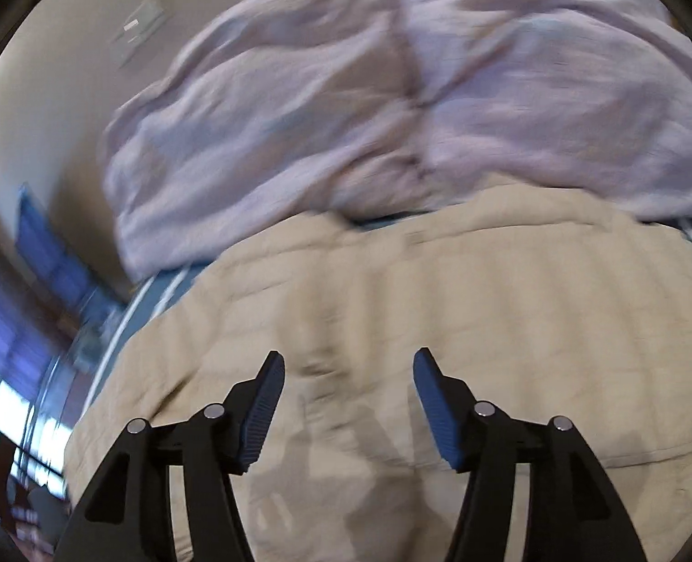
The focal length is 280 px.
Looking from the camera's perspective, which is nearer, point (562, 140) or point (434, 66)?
point (562, 140)

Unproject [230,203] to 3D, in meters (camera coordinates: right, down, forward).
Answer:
(-0.167, -0.112, 0.369)

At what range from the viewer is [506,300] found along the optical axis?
183mm

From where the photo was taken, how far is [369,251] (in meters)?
0.261

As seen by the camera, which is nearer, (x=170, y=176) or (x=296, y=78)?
(x=296, y=78)

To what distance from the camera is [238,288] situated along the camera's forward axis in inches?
11.44

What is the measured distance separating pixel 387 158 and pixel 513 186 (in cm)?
14.2

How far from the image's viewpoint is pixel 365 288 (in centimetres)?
23.7

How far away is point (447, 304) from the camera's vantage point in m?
0.198

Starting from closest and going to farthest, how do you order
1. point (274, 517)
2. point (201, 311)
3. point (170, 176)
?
1. point (274, 517)
2. point (201, 311)
3. point (170, 176)

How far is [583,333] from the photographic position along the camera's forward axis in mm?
132

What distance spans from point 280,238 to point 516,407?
0.271 m

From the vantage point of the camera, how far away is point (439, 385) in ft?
0.299

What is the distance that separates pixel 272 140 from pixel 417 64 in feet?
0.627

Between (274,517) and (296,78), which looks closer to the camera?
(274,517)

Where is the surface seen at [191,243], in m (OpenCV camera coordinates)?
(-0.253, -0.062, 0.407)

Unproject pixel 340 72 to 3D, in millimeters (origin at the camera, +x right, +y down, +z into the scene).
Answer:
(-7, -223, 240)

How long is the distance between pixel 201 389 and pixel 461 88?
1.292ft

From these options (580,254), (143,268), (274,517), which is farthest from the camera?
(143,268)

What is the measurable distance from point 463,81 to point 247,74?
9.52 inches

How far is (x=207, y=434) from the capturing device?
64 millimetres

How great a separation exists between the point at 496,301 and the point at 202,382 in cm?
26.4

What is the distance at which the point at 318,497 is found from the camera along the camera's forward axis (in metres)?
0.131
